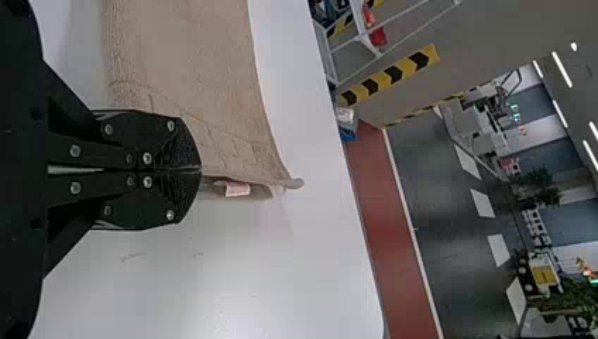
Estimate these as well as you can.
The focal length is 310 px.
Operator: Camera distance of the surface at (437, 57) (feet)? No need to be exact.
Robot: 7
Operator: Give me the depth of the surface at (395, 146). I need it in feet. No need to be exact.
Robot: 11
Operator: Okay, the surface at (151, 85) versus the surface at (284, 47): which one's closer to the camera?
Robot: surface at (151, 85)
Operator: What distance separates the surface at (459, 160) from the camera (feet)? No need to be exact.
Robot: 20
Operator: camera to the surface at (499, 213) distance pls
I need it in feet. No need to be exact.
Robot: 26
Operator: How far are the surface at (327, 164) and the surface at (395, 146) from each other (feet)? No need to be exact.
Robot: 10
